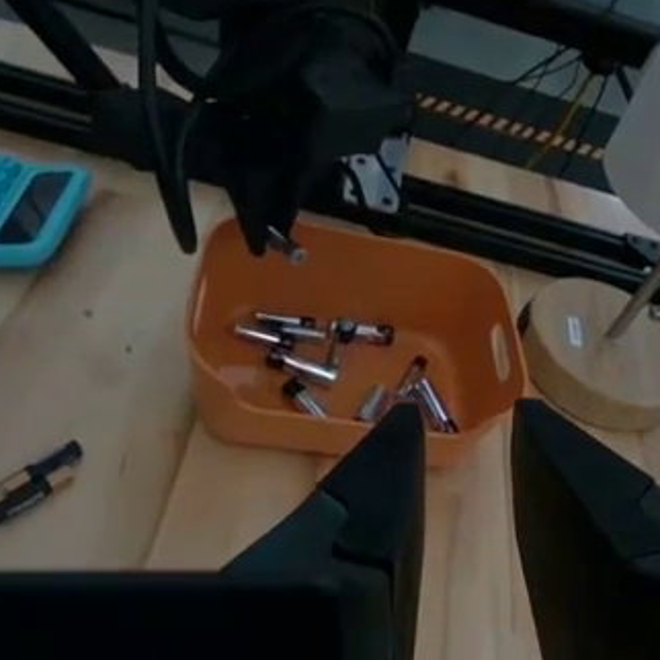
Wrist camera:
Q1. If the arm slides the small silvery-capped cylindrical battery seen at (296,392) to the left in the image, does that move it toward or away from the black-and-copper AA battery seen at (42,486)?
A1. toward

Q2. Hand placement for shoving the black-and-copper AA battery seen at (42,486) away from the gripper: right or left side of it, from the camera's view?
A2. right

